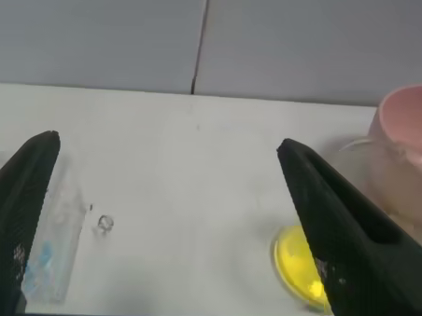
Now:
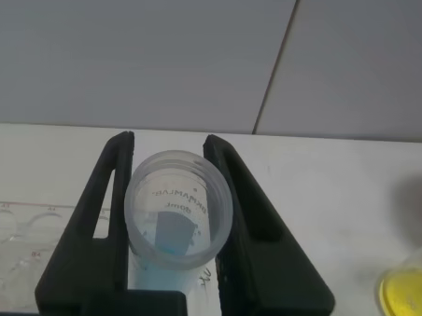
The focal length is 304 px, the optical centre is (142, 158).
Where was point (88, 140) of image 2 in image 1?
[25, 97]
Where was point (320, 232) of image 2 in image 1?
[237, 189]
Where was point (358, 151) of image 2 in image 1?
[297, 114]
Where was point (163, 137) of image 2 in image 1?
[102, 96]
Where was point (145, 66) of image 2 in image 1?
[74, 19]
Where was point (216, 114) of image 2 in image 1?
[153, 72]
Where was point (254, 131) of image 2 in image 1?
[192, 91]
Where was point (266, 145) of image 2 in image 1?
[204, 106]
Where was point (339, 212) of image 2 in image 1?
[261, 171]
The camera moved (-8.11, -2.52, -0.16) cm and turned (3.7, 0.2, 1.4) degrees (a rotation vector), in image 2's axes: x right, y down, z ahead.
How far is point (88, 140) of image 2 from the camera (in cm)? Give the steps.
Match in image 1: (25, 97)
Lens distortion: small
Corrected for the turn = (25, 97) rotated by (-3.7, -0.2, -1.4) degrees = (24, 120)
Shift in x = 24 - 88 = -64 px
Pixels from centre = 24 - 142 = -118 px
Depth = (focal length * move right - pixels from centre * move ahead) / shift = (304 * (-8.11) - (-118) * (-0.16)) / (-64) = (-2465.44 - 18.88) / (-64) = -2484.32 / (-64) = 38.8 cm
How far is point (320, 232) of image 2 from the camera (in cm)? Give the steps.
Match in image 1: (237, 189)
Lens distortion: small
Corrected for the turn = (237, 189) rotated by (-3.7, -0.2, -1.4) degrees = (238, 207)
Shift in x = 238 - 320 = -82 px
Pixels from centre = 238 - 142 = 96 px
Depth = (focal length * move right - pixels from centre * move ahead) / shift = (304 * (-8.11) - 96 * (-0.16)) / (-82) = (-2465.44 - (-15.36)) / (-82) = -2450.08 / (-82) = 29.9 cm
